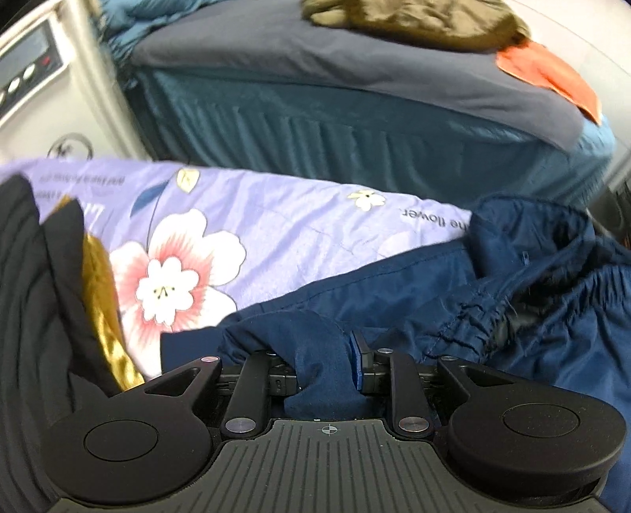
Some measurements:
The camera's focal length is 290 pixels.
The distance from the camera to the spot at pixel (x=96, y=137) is 49.7 cm.
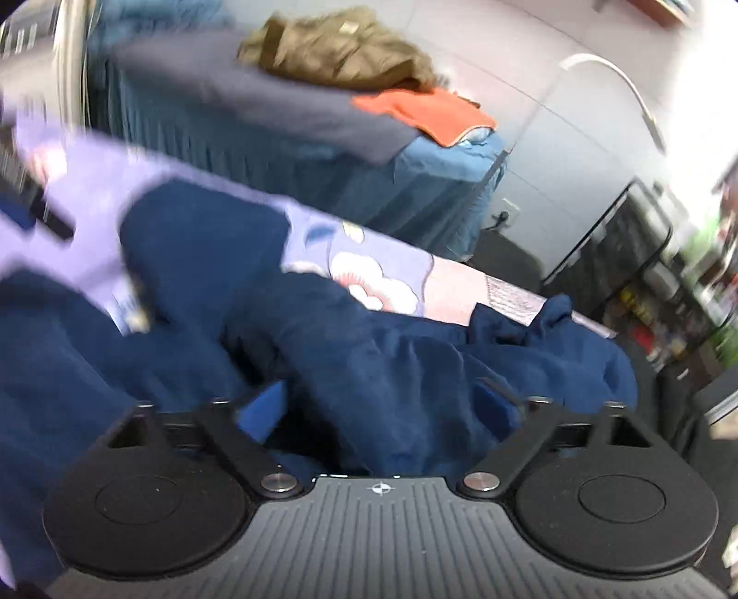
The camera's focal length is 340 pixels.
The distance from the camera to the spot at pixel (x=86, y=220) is 31.4 cm.
